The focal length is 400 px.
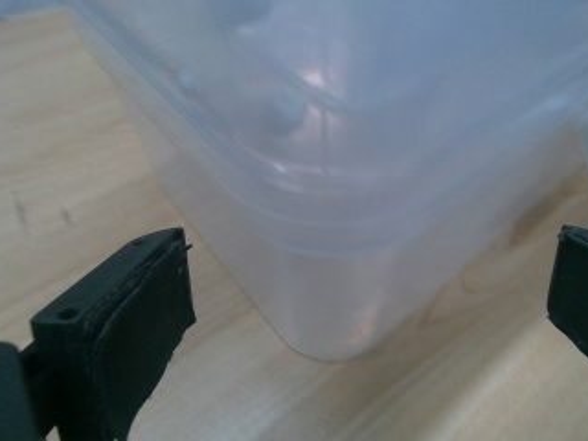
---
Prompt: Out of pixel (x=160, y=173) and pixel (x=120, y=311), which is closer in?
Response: Pixel (x=120, y=311).

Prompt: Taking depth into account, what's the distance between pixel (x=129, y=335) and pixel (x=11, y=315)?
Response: 16.4 cm.

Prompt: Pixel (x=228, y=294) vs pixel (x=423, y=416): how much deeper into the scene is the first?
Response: 4.0 cm.

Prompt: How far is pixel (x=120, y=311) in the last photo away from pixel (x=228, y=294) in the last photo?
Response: 12.9 cm.

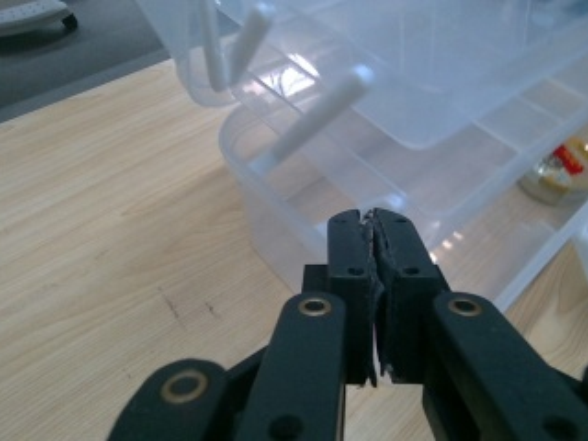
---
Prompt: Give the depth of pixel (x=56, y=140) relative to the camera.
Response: 39.4 cm.

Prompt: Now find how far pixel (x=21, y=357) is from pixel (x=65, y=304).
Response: 4.0 cm.

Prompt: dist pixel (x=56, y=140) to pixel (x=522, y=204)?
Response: 43.3 cm.

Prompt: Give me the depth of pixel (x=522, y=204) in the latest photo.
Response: 33.4 cm.

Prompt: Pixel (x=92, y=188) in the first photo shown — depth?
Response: 24.8 cm.

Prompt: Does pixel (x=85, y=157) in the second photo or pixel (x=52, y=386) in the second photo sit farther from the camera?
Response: Pixel (x=85, y=157) in the second photo.

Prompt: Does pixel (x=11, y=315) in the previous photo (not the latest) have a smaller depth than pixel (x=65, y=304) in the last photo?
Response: Yes.

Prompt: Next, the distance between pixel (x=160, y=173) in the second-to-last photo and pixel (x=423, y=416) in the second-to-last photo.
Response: 19.1 cm.

